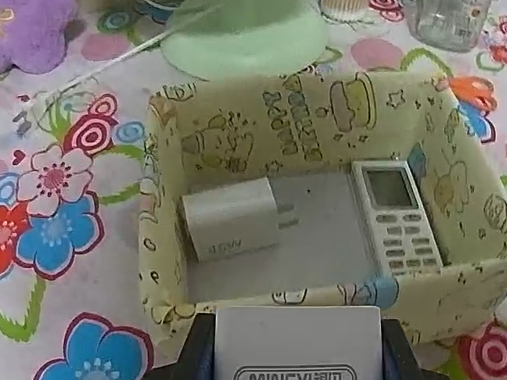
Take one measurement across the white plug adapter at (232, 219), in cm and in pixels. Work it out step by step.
True size ≈ 4.8 cm
Endpoints: (225, 183), (240, 253)
Apparent size = sqrt((240 - 225)^2 + (253 - 183)^2) = 72 px
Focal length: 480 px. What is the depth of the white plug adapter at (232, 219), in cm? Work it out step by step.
Distance from the camera = focal length * true size / apparent size = 480 * 4.8 / 72 = 32.0 cm
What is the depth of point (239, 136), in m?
0.32
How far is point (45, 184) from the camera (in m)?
0.36
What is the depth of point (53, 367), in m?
0.27
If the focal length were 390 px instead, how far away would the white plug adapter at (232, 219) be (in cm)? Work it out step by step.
Distance from the camera = focal length * true size / apparent size = 390 * 4.8 / 72 = 26.0 cm
